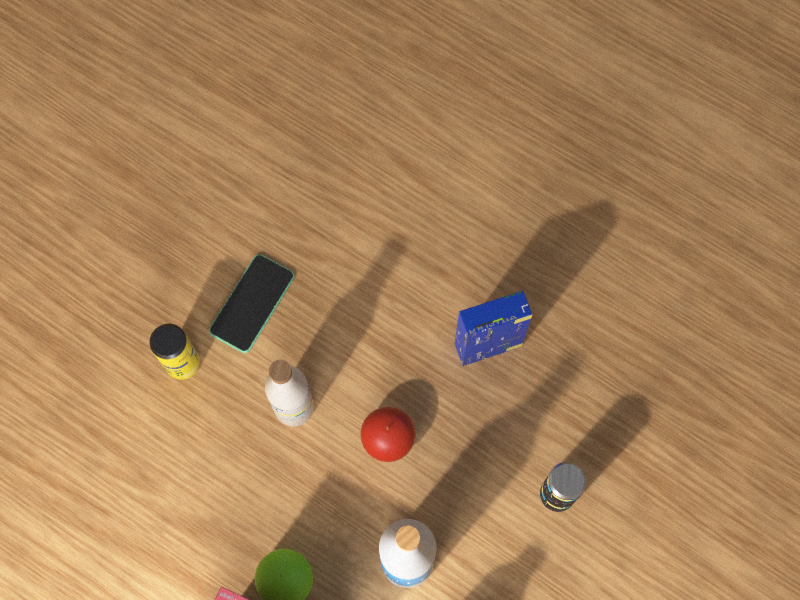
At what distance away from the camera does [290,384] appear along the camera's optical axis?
5.854 ft

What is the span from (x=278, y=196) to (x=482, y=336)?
43.6cm

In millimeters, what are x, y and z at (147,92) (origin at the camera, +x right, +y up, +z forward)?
(-410, 337, 2123)

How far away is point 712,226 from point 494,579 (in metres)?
0.649

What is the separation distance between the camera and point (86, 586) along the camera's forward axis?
189.6cm

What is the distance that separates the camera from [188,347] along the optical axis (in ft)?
6.187

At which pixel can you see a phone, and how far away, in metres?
(251, 303), 2.011 metres

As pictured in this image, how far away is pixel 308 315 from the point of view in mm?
2013

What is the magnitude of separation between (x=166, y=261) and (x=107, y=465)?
0.328m

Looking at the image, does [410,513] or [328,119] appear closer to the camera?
[410,513]

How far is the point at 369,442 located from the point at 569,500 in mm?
300

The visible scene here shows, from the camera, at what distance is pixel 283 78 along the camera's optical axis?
6.987 feet

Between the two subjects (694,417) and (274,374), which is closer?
(274,374)

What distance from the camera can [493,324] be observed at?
5.975 ft

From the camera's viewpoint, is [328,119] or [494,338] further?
[328,119]

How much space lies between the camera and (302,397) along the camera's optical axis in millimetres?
1832

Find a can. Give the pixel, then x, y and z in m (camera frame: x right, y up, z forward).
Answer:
[174,351], at (-0.321, -0.073, 1.859)

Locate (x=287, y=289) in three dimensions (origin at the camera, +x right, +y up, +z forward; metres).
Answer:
(-0.174, 0.016, 2.022)

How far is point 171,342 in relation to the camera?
186.3 centimetres
